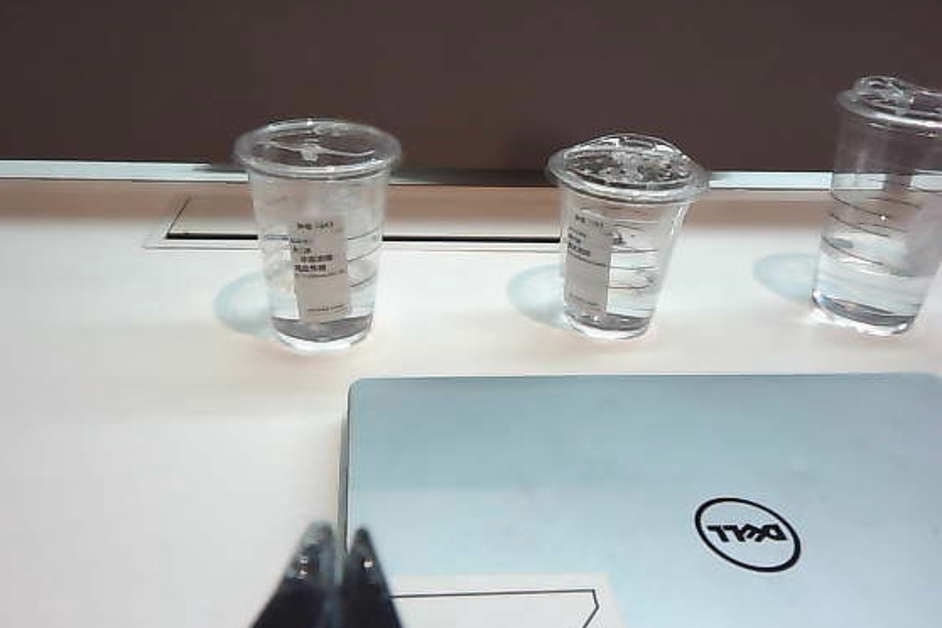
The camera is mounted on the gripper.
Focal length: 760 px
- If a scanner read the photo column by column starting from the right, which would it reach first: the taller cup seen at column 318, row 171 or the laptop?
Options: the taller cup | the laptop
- the laptop
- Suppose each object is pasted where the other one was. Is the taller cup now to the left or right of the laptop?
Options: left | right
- right
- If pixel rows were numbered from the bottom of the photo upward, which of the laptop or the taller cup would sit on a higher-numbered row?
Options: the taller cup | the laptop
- the taller cup
